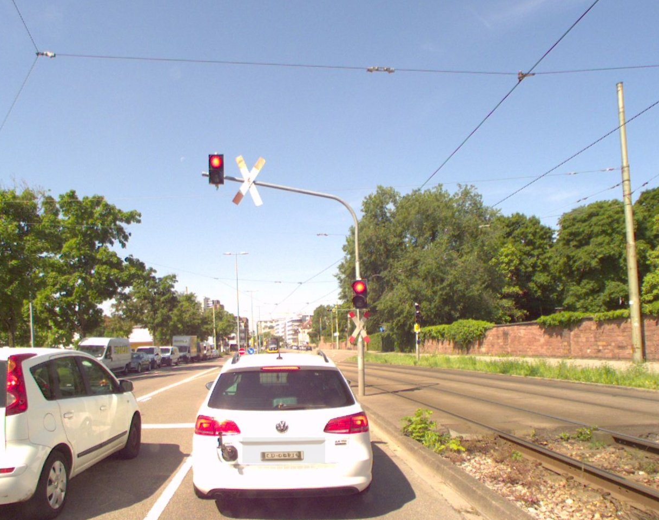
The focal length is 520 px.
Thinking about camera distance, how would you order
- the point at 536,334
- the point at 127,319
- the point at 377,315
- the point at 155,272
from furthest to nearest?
1. the point at 377,315
2. the point at 155,272
3. the point at 127,319
4. the point at 536,334

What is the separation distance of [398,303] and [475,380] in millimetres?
35332

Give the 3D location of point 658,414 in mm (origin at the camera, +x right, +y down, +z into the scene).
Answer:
(5371, 2578, 9137)

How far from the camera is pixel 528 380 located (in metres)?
16.9

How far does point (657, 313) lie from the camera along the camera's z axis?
2113cm

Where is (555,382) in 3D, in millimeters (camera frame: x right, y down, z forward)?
(6465, 3592, 15831)

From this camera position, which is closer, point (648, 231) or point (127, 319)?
point (127, 319)

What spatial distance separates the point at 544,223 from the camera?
8307 centimetres

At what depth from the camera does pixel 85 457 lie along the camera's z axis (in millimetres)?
4971

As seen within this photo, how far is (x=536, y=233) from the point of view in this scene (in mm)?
83687

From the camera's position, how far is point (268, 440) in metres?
4.35

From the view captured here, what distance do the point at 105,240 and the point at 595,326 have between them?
95.7ft

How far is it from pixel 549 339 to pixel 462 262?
25643 mm

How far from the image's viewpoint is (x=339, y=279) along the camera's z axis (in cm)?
6419

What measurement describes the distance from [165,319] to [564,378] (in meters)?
44.2

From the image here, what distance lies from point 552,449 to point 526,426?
5.48 ft

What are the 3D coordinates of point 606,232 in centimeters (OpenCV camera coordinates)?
(3865, -322, 8182)

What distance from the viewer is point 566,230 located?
280 ft

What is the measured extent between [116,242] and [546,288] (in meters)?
67.4

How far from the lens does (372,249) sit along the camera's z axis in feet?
192

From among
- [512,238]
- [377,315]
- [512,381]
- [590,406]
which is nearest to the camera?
[590,406]

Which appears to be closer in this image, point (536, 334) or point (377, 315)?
point (536, 334)

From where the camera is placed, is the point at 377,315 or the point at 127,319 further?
the point at 377,315
